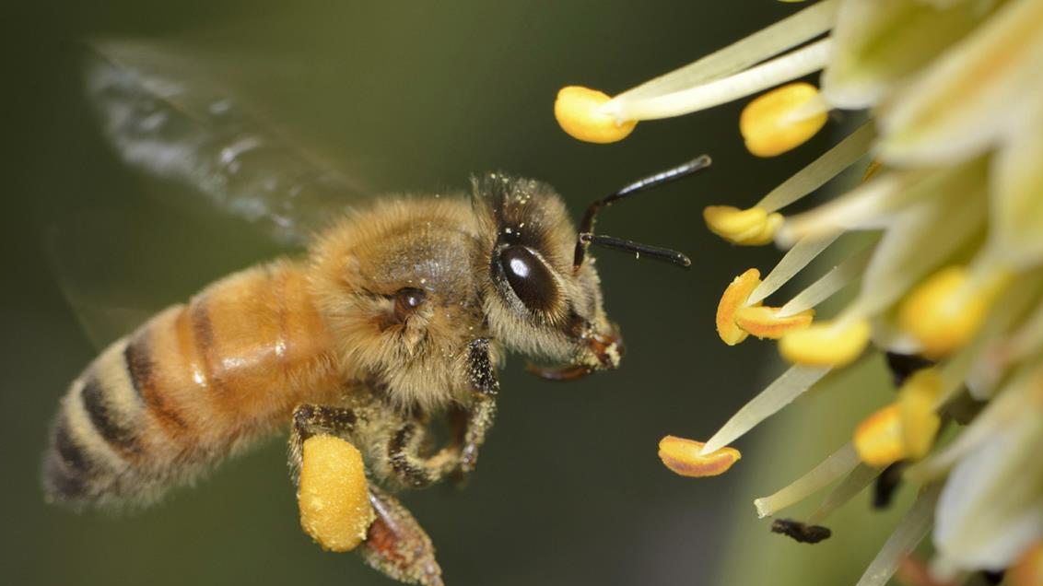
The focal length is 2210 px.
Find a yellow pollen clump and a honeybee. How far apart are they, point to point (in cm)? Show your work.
Yellow pollen clump: at (333, 494), depth ≈ 4.8 cm
Honeybee: at (325, 318), depth ≈ 5.0 cm
Offset across the image ≈ 0.4 cm
Depth offset = 5.0 - 4.8 = 0.2 cm
Distance = √(offset across the image² + depth offset²) = √(0.4² + 0.2²) = 0.4 cm
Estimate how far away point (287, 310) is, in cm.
5.0
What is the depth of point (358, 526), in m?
0.048
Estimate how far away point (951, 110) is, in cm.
3.5
